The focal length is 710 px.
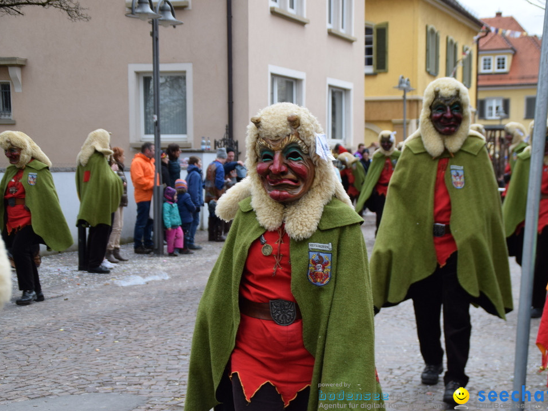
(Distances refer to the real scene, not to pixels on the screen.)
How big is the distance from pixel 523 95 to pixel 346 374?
5847cm

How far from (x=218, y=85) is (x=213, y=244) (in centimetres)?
413

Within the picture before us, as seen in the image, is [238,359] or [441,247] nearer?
[238,359]

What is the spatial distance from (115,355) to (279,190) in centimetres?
341

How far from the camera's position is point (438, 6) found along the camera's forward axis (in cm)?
2995

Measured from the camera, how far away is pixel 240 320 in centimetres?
327

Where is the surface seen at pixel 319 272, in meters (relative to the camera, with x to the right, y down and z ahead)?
(0.20, 0.30, 3.14)

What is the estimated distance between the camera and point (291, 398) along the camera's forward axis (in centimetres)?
314

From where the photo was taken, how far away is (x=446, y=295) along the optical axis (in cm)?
504

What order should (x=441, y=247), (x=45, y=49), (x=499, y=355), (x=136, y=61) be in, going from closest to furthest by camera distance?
1. (x=441, y=247)
2. (x=499, y=355)
3. (x=45, y=49)
4. (x=136, y=61)

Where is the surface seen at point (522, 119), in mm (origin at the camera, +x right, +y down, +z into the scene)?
(20089, -7004, 57122)

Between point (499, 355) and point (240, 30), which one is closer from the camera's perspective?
point (499, 355)

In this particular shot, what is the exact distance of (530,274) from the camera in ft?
11.7

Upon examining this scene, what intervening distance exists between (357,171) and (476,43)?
2329cm

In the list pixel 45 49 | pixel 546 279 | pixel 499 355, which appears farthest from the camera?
pixel 45 49

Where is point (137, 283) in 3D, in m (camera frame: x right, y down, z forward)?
(-1.88, 1.08, 9.77)

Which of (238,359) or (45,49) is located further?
(45,49)

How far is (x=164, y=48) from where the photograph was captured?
15.9 m

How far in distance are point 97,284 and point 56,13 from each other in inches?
175

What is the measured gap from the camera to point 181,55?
16.0 m

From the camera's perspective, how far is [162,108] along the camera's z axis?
54.1 ft

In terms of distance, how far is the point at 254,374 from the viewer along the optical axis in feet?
10.3

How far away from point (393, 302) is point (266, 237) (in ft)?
6.95
